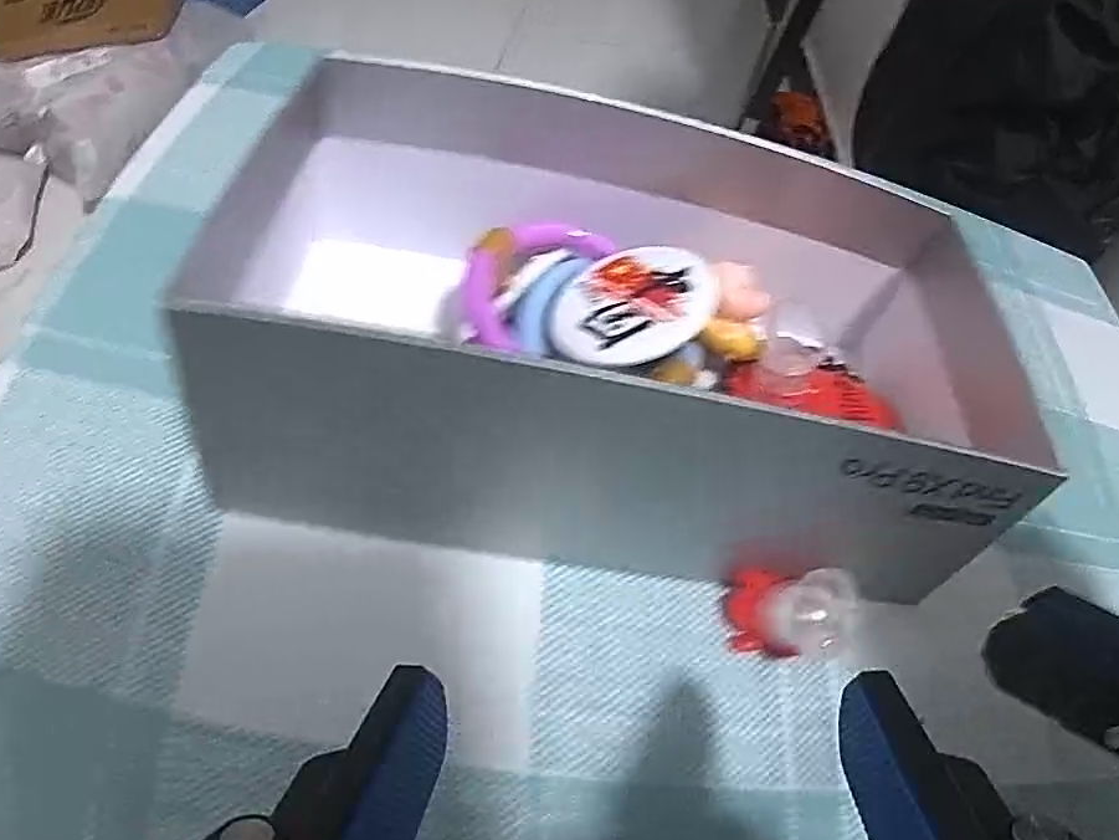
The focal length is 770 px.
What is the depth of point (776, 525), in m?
0.161
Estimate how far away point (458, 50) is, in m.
1.069
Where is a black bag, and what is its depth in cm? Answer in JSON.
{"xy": [1036, 85], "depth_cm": 40.2}
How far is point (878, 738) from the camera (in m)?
0.097
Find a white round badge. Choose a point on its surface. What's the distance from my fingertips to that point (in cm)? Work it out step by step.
Where the fingertips would meet: at (636, 698), depth ≈ 13.1 cm
White round badge: at (636, 303), depth ≈ 18.0 cm
Forward = object depth - fingertip depth = 18.0 - 13.1 = 4.9 cm
Right of the fingertips ≈ 0.0 cm
Down from the fingertips ≈ -8.1 cm
Distance = sqrt(forward^2 + right^2 + down^2) = sqrt(4.9^2 + 0.0^2 + (-8.1)^2) = 9.5 cm
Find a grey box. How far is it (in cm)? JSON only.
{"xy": [332, 394], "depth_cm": 12.2}
